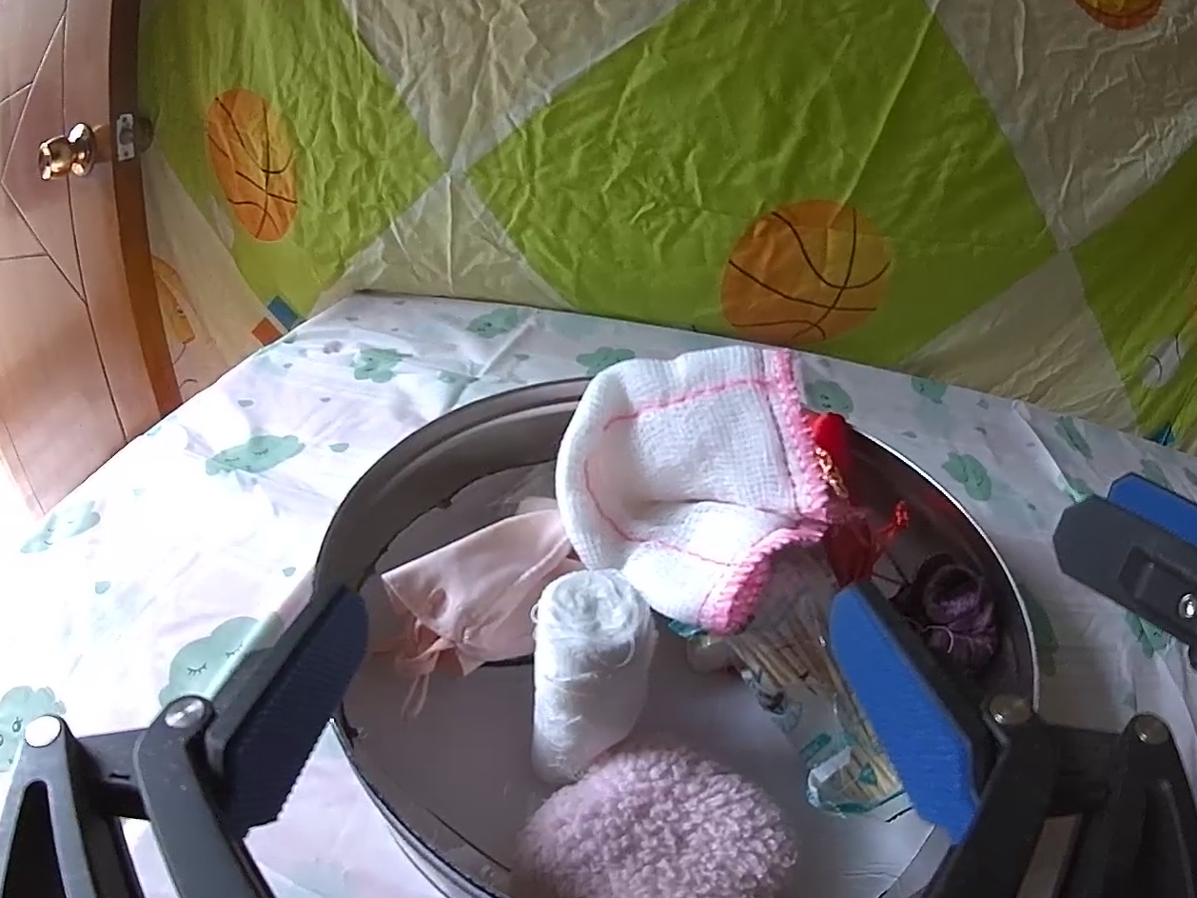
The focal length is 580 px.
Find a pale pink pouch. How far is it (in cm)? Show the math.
Location: (479, 591)
Opposite edges: (457, 539), (518, 657)
Apparent size = √((518 − 457)² + (657 − 539)²) = 133 px
Actual size ≈ 4.5 cm
Distance = focal length × actual size ÷ apparent size = 580 × 4.5 ÷ 133 = 19.6 cm
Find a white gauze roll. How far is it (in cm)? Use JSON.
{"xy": [584, 669], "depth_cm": 14.4}
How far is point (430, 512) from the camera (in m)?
0.268
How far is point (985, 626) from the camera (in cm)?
17.7
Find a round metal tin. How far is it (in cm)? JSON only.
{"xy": [413, 439], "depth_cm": 24.5}
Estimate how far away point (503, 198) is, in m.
0.470
